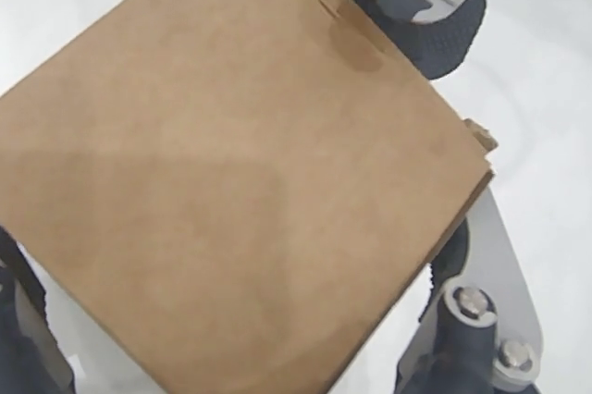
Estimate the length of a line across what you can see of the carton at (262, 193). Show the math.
Real span: about 8.7 cm
Edge pixels: (93, 24), (384, 316)
Apparent span = sqrt((384 - 93)^2 + (316 - 24)^2) = 412 px
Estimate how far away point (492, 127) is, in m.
0.20
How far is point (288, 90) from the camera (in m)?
0.10
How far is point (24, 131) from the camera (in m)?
0.08
